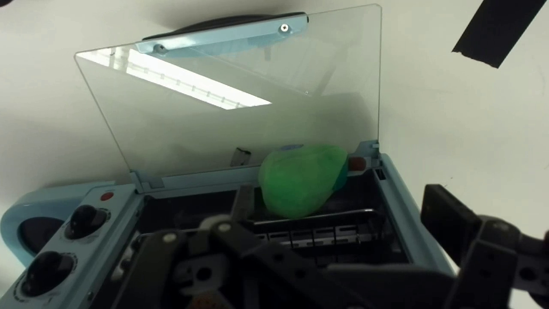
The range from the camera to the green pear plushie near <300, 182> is 256 mm.
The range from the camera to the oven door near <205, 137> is 344 mm.
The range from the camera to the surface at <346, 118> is 327 mm.
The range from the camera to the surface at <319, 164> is 259 mm.
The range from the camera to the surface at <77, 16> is 282 mm.
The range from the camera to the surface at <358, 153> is 301 mm.
